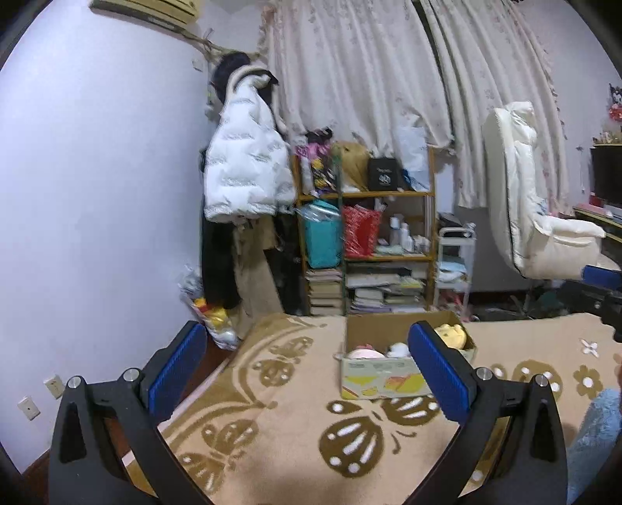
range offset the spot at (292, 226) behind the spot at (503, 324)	86.6 cm
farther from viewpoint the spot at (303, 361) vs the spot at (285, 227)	the spot at (285, 227)
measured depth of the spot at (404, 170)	107.5 cm
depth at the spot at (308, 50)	109.5 cm
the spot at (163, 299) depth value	106.2 cm
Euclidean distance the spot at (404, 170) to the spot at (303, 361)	99.2 cm
